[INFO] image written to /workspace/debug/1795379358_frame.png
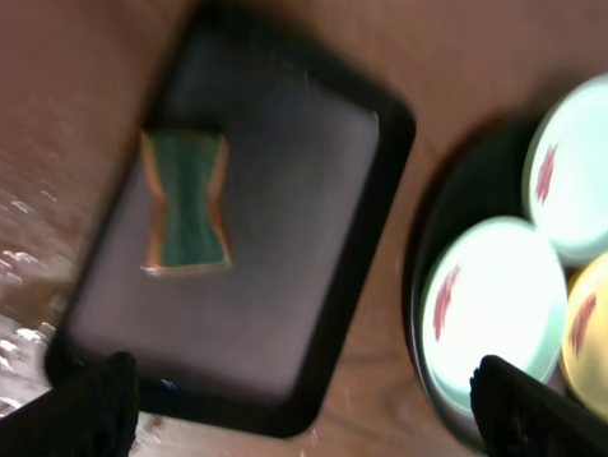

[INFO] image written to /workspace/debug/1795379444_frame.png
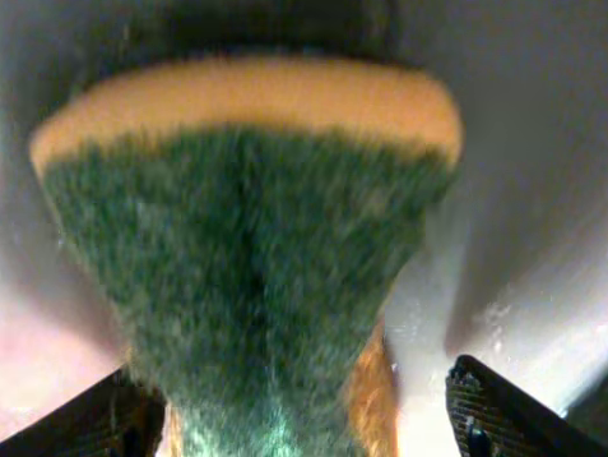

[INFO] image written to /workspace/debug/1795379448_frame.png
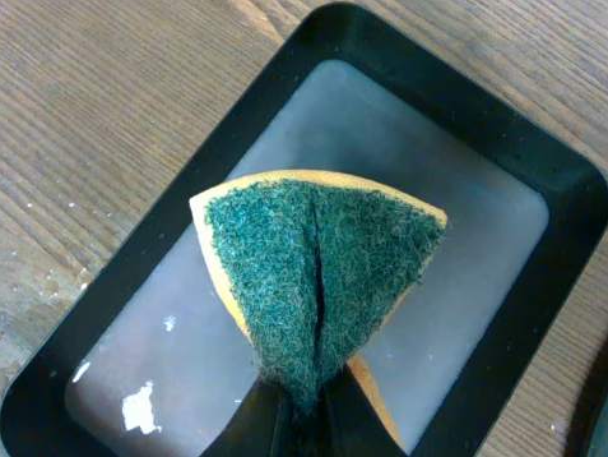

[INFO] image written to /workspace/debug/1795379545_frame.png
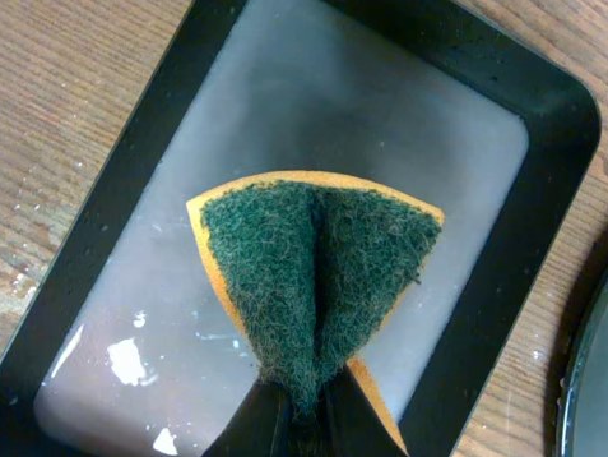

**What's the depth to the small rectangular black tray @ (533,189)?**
21.0 cm

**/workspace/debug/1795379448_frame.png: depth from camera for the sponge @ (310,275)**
8.7 cm

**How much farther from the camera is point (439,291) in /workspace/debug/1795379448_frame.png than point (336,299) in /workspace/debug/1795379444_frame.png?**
16.7 cm

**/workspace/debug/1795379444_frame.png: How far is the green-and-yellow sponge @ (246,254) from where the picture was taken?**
6.2 cm

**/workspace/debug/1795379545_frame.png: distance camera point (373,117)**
21.4 cm

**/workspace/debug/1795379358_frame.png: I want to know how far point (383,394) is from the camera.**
36.6 cm

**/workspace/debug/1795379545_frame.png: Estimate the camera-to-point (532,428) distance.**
23.1 cm

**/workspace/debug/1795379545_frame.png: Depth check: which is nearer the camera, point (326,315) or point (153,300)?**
Point (326,315)

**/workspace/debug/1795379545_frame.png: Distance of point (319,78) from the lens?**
21.0 cm

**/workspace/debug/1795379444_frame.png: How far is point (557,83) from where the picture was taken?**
7.1 cm

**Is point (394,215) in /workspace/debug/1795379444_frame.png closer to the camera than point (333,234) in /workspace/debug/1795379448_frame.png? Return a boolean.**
True

